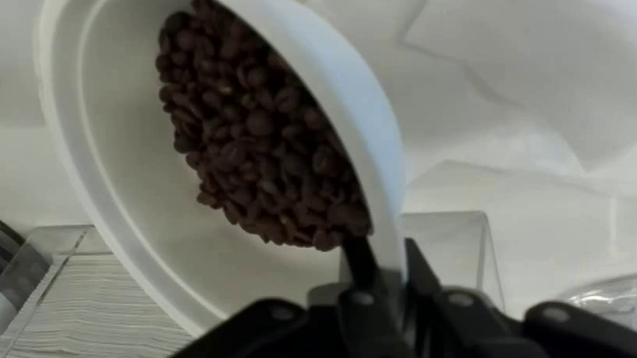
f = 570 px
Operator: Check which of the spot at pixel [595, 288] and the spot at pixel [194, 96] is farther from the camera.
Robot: The spot at pixel [595, 288], by depth.
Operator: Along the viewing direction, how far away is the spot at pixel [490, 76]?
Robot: I'd estimate 187mm.
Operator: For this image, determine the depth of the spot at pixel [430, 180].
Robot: Depth: 267mm.
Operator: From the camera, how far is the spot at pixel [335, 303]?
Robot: 133mm.
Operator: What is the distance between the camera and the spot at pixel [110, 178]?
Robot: That's 216mm.
